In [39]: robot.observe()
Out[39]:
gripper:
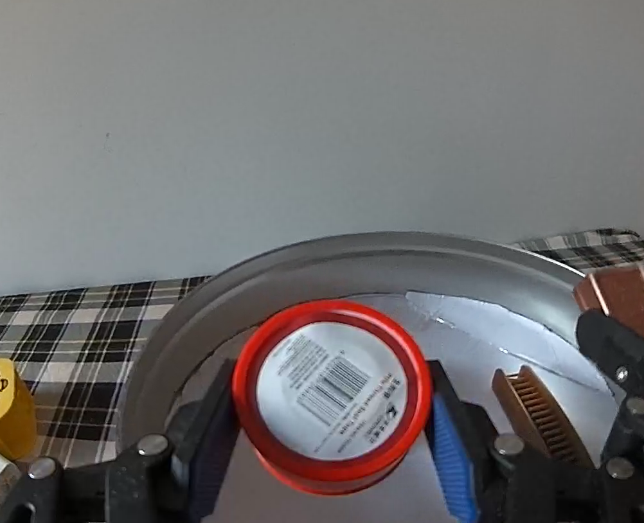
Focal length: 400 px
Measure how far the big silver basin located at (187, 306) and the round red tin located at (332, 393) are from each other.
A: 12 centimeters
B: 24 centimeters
A

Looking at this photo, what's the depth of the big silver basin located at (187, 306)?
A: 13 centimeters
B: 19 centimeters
B

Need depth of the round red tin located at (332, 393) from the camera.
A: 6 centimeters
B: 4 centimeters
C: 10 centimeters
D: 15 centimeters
C

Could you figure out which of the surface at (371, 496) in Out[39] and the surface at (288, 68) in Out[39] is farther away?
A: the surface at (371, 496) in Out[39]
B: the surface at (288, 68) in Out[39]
B

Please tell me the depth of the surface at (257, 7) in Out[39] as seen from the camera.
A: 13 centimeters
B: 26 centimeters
B

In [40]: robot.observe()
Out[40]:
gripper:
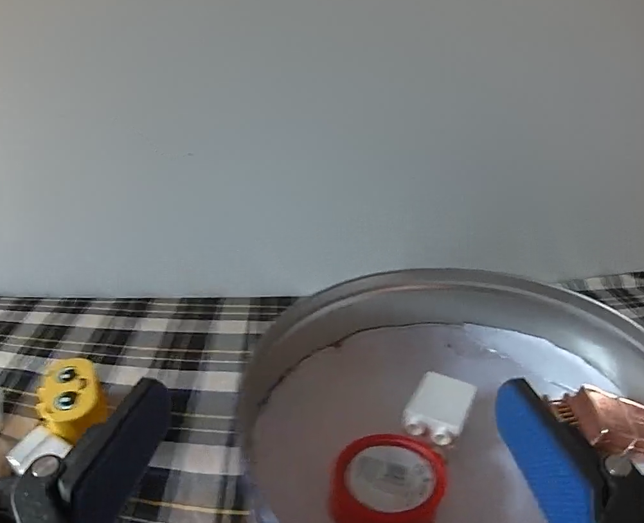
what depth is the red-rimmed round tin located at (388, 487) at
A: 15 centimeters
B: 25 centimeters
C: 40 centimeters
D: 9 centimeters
A

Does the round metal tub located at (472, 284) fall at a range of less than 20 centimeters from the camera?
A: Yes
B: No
B

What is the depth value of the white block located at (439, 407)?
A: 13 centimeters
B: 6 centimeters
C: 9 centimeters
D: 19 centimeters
D

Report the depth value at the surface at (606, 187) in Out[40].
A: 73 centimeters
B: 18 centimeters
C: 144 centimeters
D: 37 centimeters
D

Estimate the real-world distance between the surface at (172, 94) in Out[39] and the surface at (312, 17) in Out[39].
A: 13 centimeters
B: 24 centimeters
A

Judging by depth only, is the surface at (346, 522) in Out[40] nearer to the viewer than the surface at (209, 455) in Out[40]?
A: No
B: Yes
B

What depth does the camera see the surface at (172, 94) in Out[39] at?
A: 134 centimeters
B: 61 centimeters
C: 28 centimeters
C

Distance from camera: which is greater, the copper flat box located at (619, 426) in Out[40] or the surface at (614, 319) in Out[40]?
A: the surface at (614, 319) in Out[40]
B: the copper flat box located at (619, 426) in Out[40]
A

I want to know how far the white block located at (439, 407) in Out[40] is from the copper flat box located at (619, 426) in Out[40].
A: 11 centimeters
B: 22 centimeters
A

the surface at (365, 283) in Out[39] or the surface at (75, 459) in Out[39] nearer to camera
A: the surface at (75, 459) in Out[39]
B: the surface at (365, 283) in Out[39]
A

